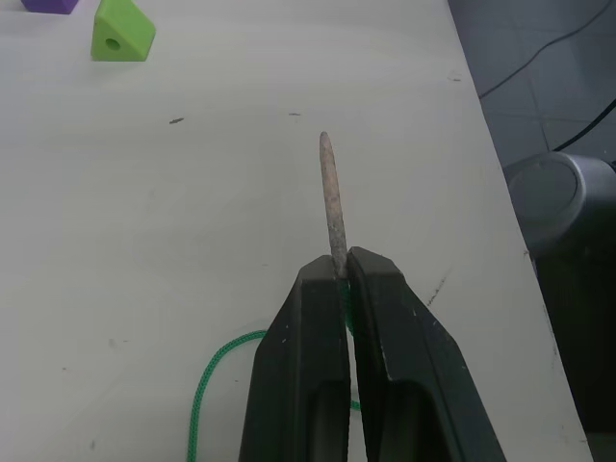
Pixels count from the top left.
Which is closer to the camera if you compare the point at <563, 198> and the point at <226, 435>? The point at <226, 435>, I think.
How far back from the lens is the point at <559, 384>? Around 138 mm.
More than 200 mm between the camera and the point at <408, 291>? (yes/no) No.
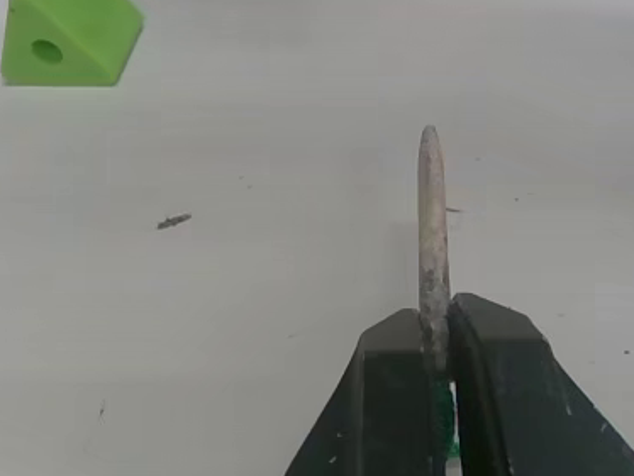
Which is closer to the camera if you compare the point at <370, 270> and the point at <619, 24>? The point at <370, 270>, I think.
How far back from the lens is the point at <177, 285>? Around 145 mm.
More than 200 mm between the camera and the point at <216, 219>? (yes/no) No.
